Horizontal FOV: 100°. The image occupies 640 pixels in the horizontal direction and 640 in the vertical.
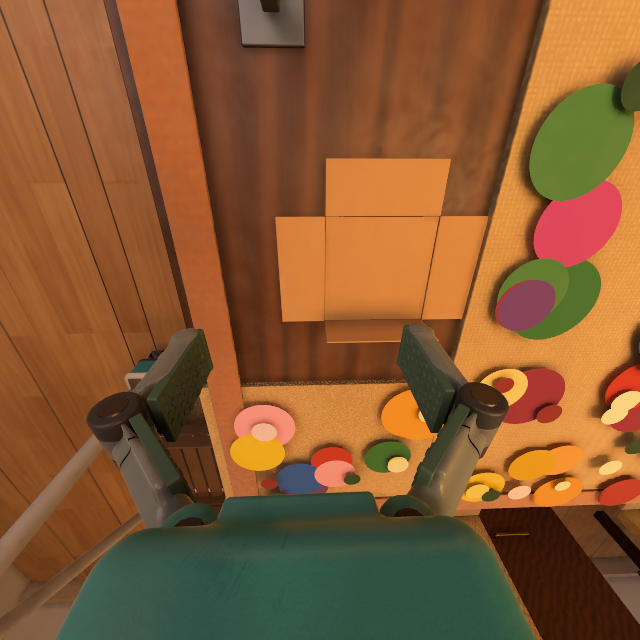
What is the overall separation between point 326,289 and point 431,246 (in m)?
0.145

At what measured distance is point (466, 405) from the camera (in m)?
0.088

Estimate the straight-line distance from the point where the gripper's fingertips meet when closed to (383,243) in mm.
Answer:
245

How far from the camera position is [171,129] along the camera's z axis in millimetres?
265

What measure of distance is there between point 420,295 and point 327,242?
0.489ft

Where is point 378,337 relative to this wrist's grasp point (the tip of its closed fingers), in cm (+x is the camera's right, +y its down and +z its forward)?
(8.1, 0.9, 20.1)

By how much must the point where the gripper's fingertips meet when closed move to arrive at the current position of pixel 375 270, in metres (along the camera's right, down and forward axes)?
(0.081, -0.078, 0.216)

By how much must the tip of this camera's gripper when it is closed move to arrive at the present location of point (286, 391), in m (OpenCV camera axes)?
(-0.046, 0.101, 0.290)

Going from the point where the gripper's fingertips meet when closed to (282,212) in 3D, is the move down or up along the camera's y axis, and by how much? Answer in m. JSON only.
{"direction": "up", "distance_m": 0.142}

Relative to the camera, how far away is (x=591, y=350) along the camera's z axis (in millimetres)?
410

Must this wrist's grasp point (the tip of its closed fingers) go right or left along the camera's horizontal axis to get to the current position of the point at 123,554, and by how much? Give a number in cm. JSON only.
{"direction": "left", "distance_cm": 2.5}

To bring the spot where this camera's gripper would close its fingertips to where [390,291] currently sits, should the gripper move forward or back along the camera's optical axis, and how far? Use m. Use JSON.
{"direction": "forward", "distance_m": 0.230}

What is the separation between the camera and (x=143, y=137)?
0.282 m

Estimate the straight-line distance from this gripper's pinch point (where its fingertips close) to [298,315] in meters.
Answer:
0.241

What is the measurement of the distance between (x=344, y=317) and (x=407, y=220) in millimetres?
149

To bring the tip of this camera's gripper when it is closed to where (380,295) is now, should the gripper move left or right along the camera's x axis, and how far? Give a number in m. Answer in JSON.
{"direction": "right", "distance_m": 0.091}

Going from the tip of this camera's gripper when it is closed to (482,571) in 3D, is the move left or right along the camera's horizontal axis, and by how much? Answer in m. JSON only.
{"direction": "right", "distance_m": 0.033}

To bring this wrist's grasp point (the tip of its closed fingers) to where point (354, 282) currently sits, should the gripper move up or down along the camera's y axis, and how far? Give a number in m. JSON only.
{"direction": "up", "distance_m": 0.063}

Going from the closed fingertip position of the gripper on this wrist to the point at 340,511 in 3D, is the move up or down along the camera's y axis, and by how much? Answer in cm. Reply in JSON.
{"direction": "down", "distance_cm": 2.5}

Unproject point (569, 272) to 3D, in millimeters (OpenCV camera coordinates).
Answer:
(320, -61, 341)
